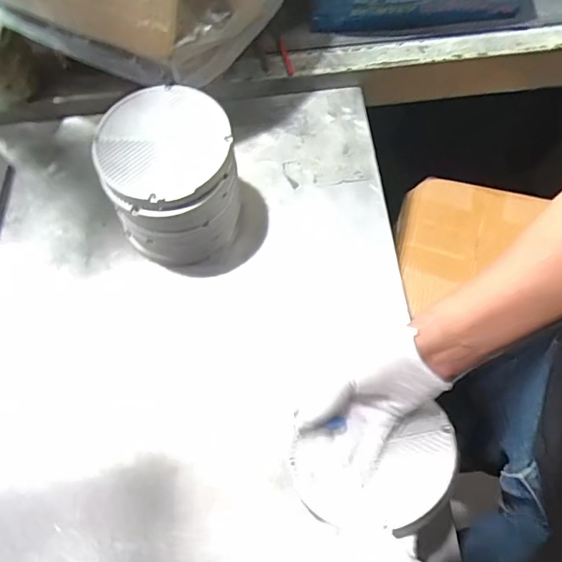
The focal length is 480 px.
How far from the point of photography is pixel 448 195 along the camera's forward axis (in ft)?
3.057

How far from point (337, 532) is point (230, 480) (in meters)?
0.152

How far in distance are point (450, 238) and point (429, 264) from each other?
0.240 feet

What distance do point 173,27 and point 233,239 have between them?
24.6cm

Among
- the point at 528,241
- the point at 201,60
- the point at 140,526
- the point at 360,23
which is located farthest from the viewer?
the point at 360,23

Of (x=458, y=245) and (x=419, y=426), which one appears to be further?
(x=458, y=245)

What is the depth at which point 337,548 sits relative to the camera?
1.225 feet

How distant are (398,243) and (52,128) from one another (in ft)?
1.960

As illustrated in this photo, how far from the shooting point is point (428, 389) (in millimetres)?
372

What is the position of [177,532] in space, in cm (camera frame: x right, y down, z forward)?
(-10.5, 25.4, 48.3)

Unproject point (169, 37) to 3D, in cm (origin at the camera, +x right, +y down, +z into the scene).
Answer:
(-12.2, -26.7, 52.5)

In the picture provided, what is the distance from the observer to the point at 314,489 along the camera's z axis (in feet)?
1.340

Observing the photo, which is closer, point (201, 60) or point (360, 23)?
point (201, 60)

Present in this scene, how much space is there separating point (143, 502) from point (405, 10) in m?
0.719

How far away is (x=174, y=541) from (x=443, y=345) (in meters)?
0.335

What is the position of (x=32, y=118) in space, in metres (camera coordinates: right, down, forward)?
(-0.362, -0.238, 0.697)

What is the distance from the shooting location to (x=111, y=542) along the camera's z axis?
48.2cm

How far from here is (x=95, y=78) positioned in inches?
26.70

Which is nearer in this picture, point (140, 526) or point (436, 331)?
point (436, 331)

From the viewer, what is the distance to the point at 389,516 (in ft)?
1.184

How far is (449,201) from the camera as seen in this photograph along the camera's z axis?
3.044 feet

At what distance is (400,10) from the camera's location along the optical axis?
684mm

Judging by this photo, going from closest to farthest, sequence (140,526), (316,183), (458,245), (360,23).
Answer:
(140,526)
(316,183)
(360,23)
(458,245)
